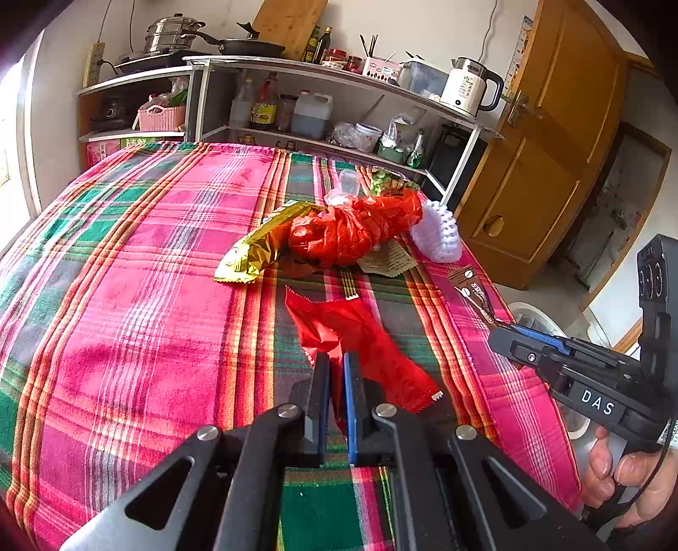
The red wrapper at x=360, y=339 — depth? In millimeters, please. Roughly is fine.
143 millimetres

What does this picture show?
A gripper reaches toward a red packet on a colourful checked cloth, with other wrappers nearby, kitchen shelves behind, and a hand holding another gripper device on the right.

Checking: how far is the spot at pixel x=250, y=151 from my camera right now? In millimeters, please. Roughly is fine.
379 millimetres

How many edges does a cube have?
Twelve edges

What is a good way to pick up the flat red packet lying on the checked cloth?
Pinch it gently by a raised fold or edge and lift it straight up.

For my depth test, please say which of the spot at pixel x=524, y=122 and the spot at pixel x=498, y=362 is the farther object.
the spot at pixel x=524, y=122

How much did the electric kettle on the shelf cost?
Can't tell from the photo

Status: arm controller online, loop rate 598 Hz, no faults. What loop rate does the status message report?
598 Hz

